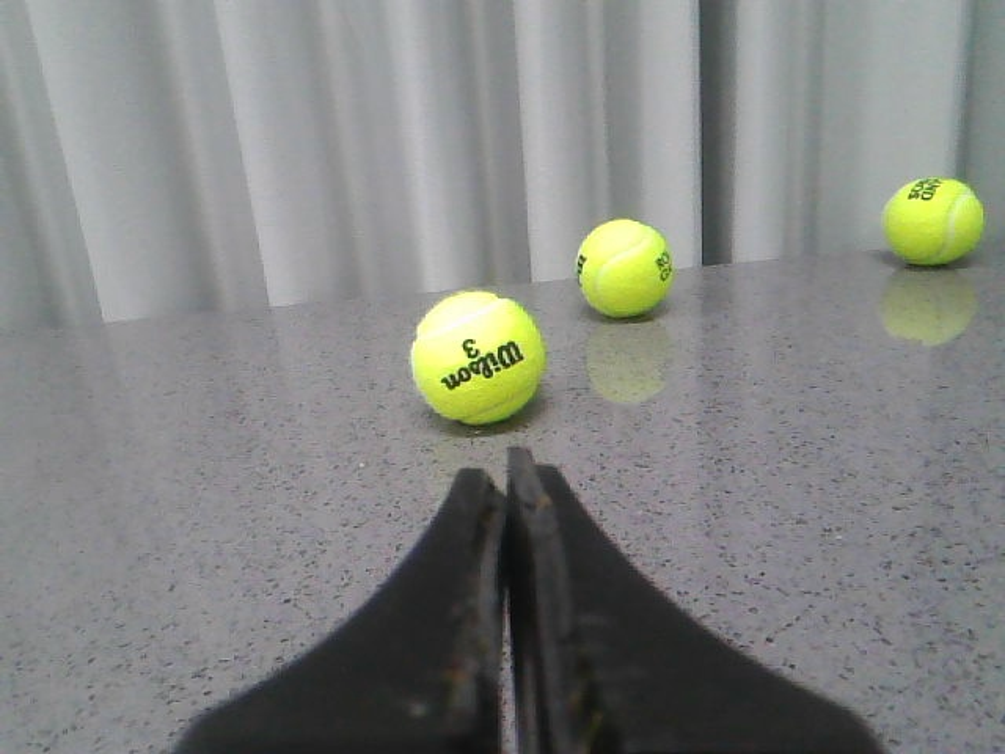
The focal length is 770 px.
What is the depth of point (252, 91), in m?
0.61
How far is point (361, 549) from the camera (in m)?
0.30
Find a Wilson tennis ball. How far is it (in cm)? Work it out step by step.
Position in the image: (933, 219)
Edges: (933, 178), (933, 264)
Size in pixels = 264 - 178 = 86 px
Actual size ~ 6.4 cm
Distance from the camera = focal length * actual size / size in pixels = 770 * 6.4 / 86 = 57.3 cm
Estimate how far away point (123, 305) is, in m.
0.66
